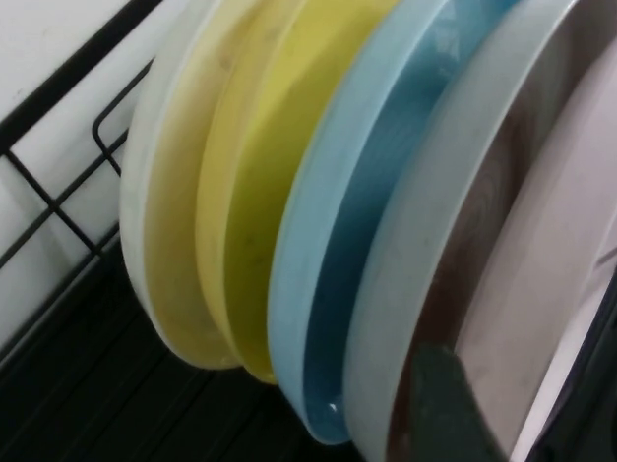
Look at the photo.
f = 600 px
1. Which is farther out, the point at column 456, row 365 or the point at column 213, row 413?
The point at column 213, row 413.
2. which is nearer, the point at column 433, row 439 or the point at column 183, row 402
The point at column 433, row 439.
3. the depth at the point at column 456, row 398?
~9.1 cm.
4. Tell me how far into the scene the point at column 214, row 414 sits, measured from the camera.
~31.2 cm.
